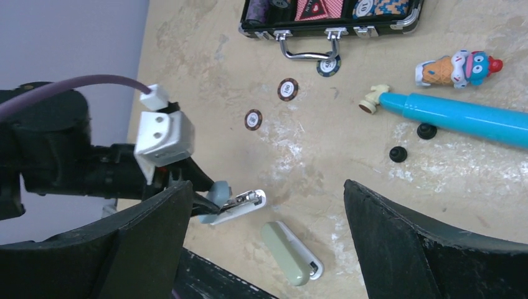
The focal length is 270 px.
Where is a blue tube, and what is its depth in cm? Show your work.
Position in the image: (495, 124)
Edge pixels: (452, 129), (458, 101)
Apparent size = sqrt((458 - 452)^2 + (129 - 101)^2) = 29 px
Physical size: about 3.1 cm
Depth = focal length * physical size / apparent size = 270 * 3.1 / 29 = 28.9 cm
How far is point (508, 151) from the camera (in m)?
0.283
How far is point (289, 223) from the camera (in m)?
0.434
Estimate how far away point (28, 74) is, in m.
0.639
